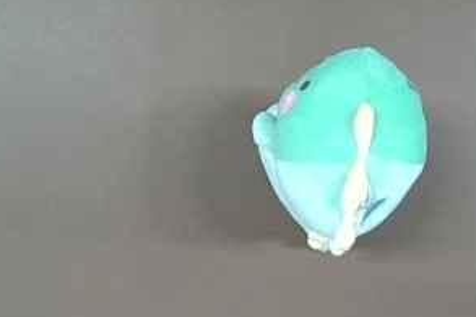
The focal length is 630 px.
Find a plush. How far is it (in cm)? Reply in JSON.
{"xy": [343, 137], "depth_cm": 39.0}
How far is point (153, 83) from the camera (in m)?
0.556
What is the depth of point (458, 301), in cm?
59.3
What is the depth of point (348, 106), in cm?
39.0
